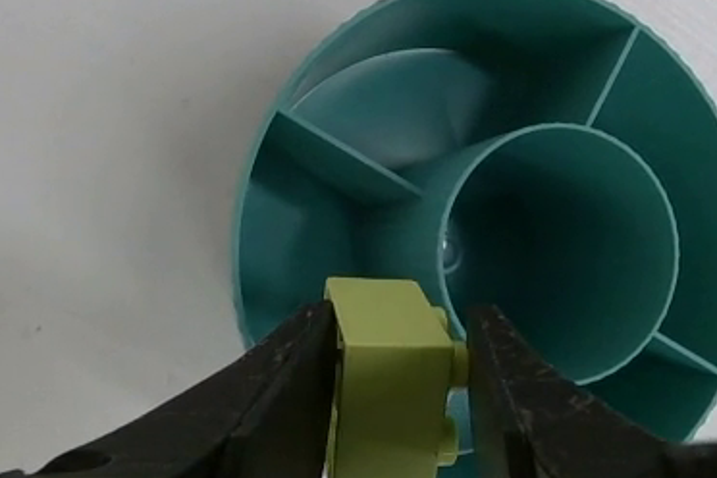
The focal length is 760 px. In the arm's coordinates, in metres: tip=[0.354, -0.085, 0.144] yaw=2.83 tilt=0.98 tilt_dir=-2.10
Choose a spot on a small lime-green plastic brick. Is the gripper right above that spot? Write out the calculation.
Small lime-green plastic brick: at (392, 436)
Where the gripper would land: (396, 318)
Error right in the picture: about -0.004 m
Error up in the picture: about -0.020 m
Picture right, in the arm's axes = (cos(yaw), sin(yaw)) = (cos(2.83), sin(2.83)) = (-0.952, 0.307)
Picture up, in the arm's axes = (-sin(yaw), cos(yaw)) = (-0.307, -0.952)
Move = error right * picture right + error up * picture up = -0.004 * (-0.952, 0.307) + (-0.020) * (-0.307, -0.952) = (0.010, 0.018) m
New position = tip + move = (0.354, -0.085) + (0.010, 0.018) = (0.364, -0.067) m
Length of the move = sqrt(0.010^2 + 0.018^2) = 0.021 m
Lined up (within 0.02 m)? 0.021 >= 0.02, so no
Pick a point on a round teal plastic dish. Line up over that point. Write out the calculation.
Round teal plastic dish: at (511, 182)
Where the gripper would land: (396, 318)
Error right in the picture: about 0.056 m
Error up in the picture: about 0.037 m
Picture right, in the arm's axes = (cos(yaw), sin(yaw)) = (cos(2.83), sin(2.83)) = (-0.952, 0.307)
Picture up, in the arm's axes = (-sin(yaw), cos(yaw)) = (-0.307, -0.952)
Move = error right * picture right + error up * picture up = 0.056 * (-0.952, 0.307) + 0.037 * (-0.307, -0.952) = (-0.065, -0.018) m
New position = tip + move = (0.354, -0.085) + (-0.065, -0.018) = (0.289, -0.103) m
Length of the move = sqrt((-0.065)^2 + (-0.018)^2) = 0.067 m
Already lined up (within 0.02 m)? 0.067 >= 0.02, so no
